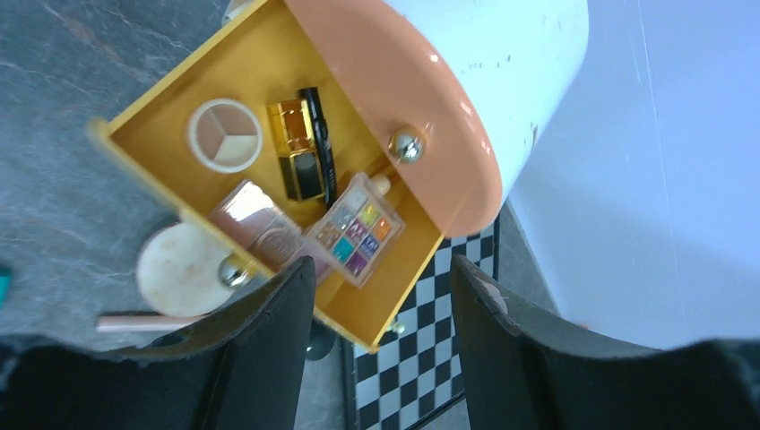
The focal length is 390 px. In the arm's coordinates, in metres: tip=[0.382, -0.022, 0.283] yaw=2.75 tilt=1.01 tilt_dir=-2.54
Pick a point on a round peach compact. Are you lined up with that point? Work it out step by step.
Round peach compact: pixel (222, 127)
Where the gripper would land if lowered straight down: (232, 226)
Offset right in the picture ≈ -0.005 m
Offset up in the picture ≈ 0.067 m
Picture right, in the arm's axes = (cos(yaw), sin(yaw)) = (cos(2.75), sin(2.75)) = (-0.924, 0.382)
Picture up, in the arm's axes = (-sin(yaw), cos(yaw)) = (-0.382, -0.924)
Move = offset right × picture right + offset up × picture up = -0.005 × (-0.924, 0.382) + 0.067 × (-0.382, -0.924) = (-0.021, -0.064) m
New position = tip + move = (0.382, -0.022) + (-0.021, -0.064) = (0.361, -0.086) m
Length of the move = √((-0.021)² + (-0.064)²) = 0.067 m
Lined up (within 0.02 m)? 0.067 ≥ 0.02, so no
